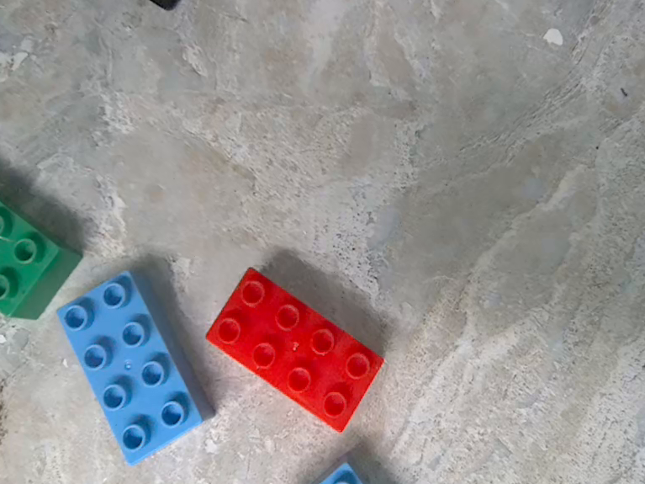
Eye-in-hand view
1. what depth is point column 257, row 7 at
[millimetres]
264
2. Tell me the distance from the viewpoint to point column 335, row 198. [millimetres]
246
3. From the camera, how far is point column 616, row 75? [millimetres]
249
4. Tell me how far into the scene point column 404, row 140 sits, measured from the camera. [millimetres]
250
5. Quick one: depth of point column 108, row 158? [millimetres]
254
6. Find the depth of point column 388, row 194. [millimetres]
245
